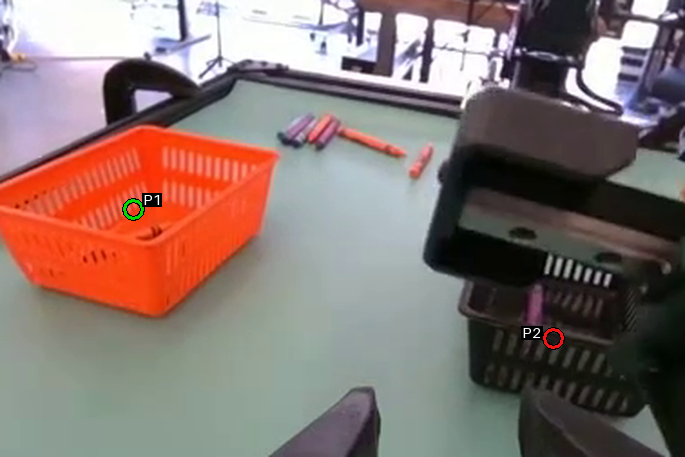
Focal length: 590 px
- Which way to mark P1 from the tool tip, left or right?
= left
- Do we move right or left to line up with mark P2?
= right
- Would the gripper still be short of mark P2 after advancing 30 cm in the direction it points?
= No.
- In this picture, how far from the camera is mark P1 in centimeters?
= 44.6
